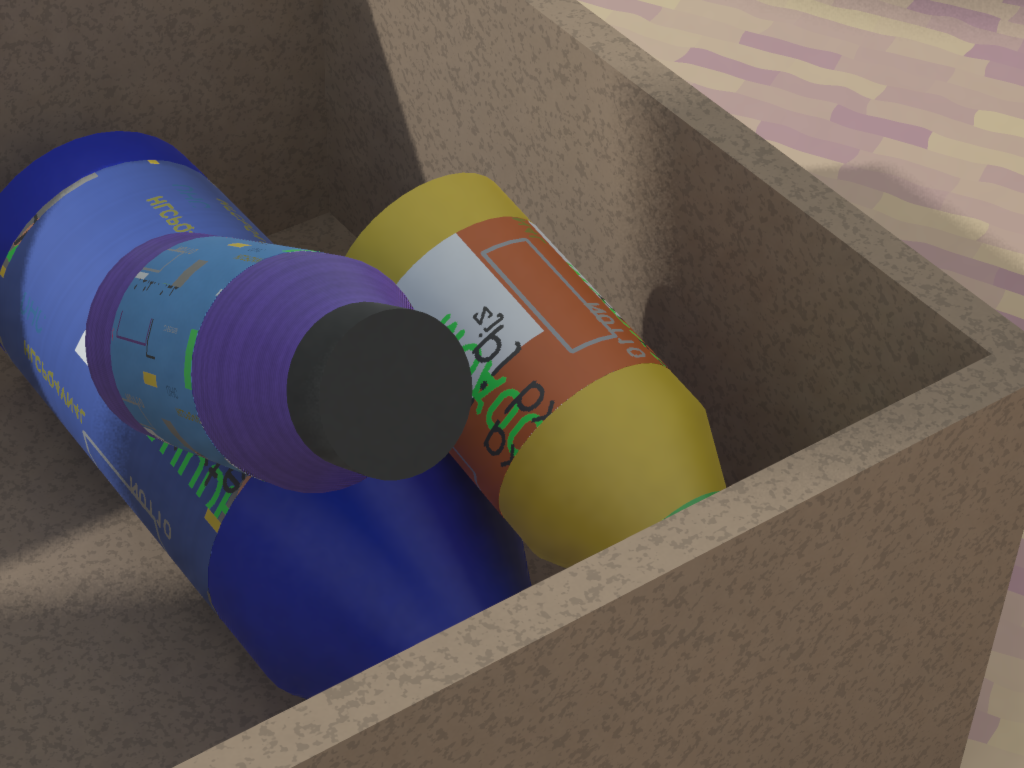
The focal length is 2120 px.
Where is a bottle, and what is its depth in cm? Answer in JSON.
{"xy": [276, 362], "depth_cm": 37.3}
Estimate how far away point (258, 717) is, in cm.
47.7
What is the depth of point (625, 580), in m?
0.351
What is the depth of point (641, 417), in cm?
41.4
